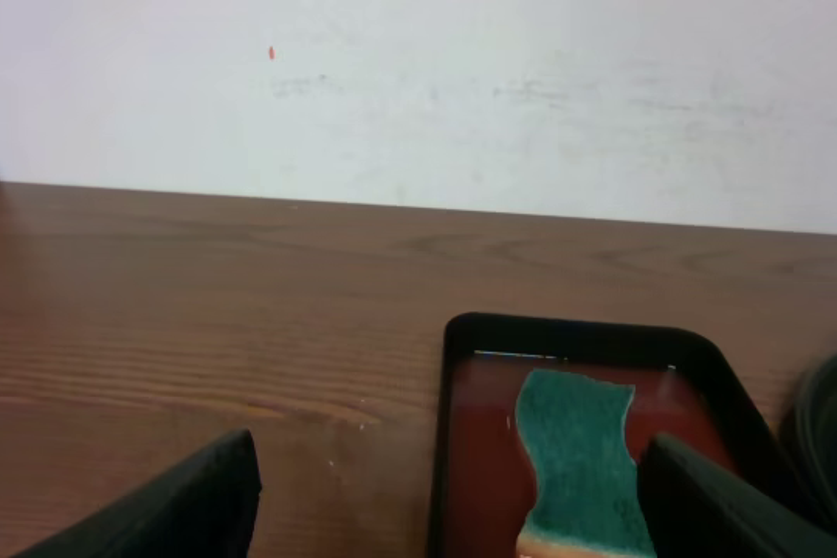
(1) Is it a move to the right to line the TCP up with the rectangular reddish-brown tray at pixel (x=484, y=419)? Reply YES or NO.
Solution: YES
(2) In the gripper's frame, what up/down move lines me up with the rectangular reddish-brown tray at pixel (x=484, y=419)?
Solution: 14.8 cm down
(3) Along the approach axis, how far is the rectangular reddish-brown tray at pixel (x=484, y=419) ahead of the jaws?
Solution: 17.7 cm
